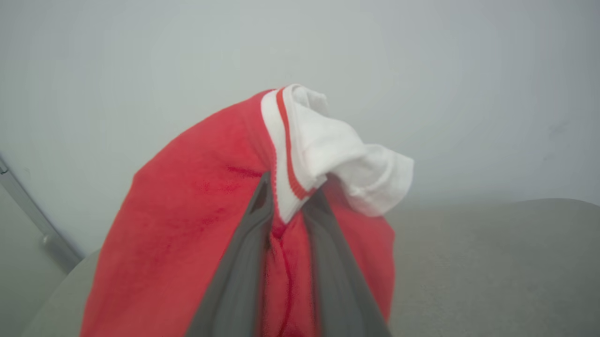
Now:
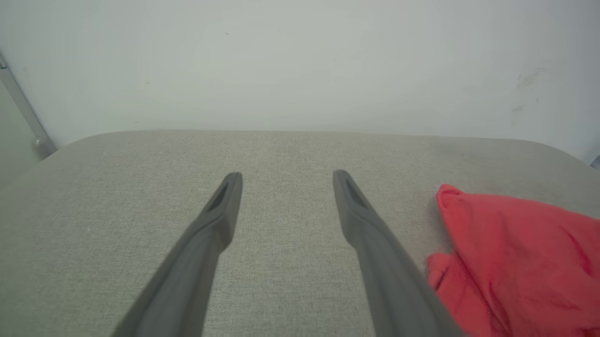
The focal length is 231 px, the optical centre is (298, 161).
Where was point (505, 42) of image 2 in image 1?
[534, 98]
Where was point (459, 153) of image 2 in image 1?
[511, 248]
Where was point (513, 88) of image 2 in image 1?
[544, 140]
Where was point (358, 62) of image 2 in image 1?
[381, 134]
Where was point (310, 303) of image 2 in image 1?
out of view
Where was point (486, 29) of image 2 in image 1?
[514, 88]
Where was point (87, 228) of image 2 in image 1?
out of view
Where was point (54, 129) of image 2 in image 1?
[61, 223]
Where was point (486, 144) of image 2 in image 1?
[534, 225]
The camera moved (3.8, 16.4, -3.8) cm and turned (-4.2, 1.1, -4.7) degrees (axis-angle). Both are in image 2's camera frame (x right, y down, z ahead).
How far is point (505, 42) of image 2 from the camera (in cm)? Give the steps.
In image 1: (534, 98)
Lens distortion: too large to triangulate
Depth ≈ 57.2 cm
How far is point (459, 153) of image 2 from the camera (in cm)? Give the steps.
In image 1: (511, 248)
Lens distortion: too large to triangulate
Depth ≈ 42.9 cm
